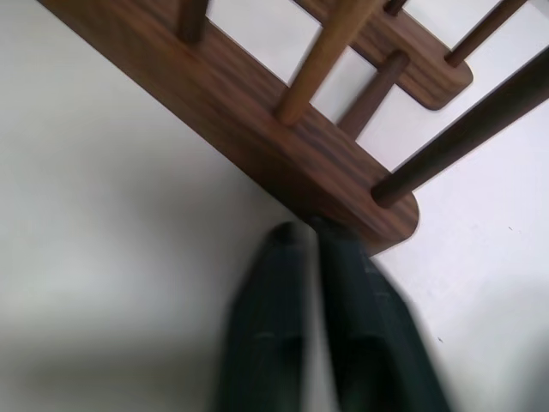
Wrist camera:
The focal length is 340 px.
<question>Point column 253, row 156 is how far from the camera, in centimetres?</question>
<answer>About 10.5cm.</answer>
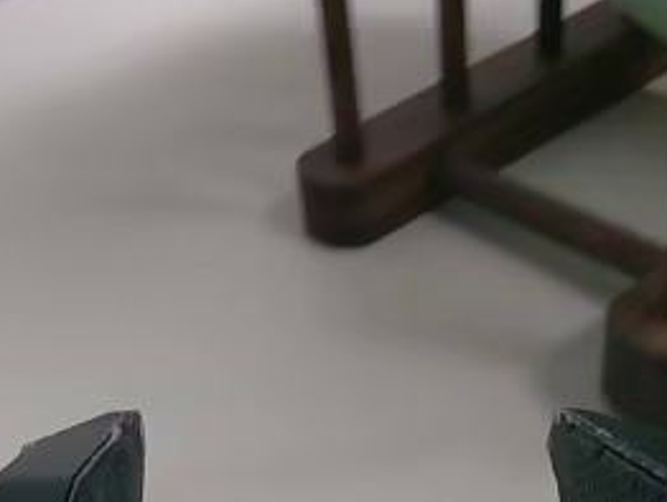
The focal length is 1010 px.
<question>Point column 546, row 368 is how far from the camera, in centimetres?</question>
<answer>About 20.9cm.</answer>
